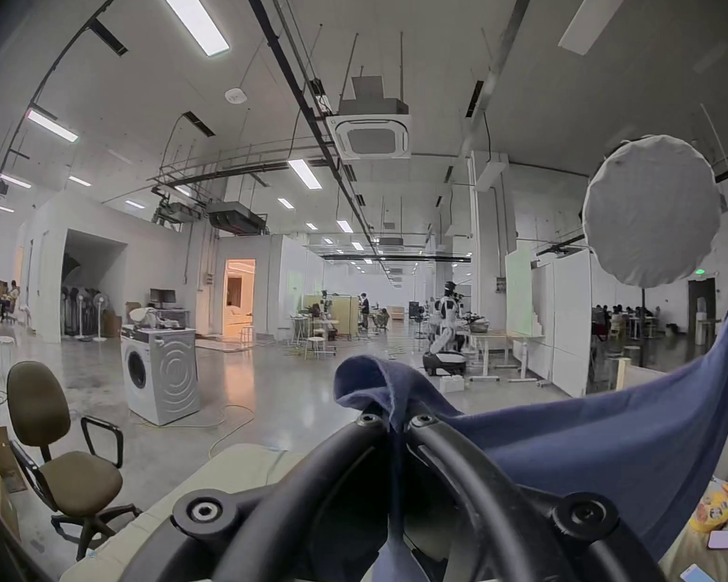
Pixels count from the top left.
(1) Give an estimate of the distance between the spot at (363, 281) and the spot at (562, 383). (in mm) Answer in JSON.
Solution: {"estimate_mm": 5808}
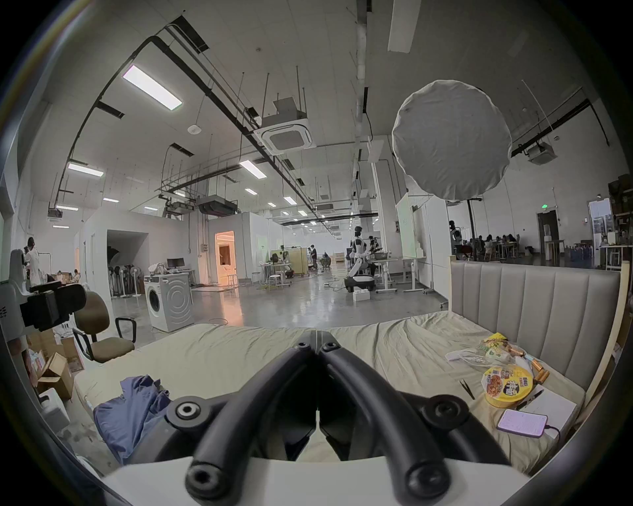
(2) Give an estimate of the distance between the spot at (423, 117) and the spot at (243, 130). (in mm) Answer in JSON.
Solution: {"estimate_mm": 3546}
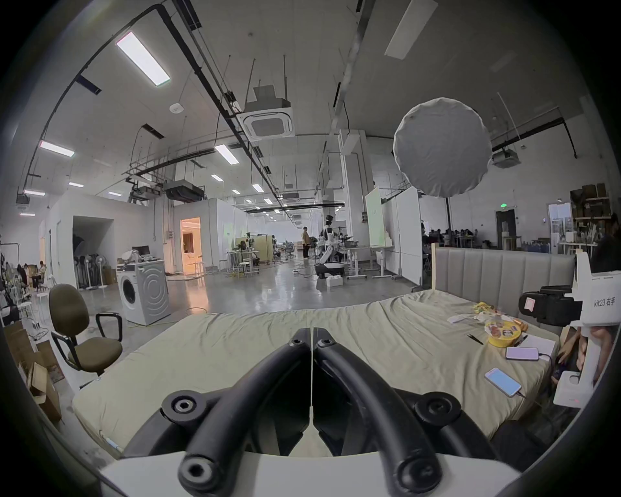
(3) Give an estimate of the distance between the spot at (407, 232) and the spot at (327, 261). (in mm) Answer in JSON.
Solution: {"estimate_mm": 2116}
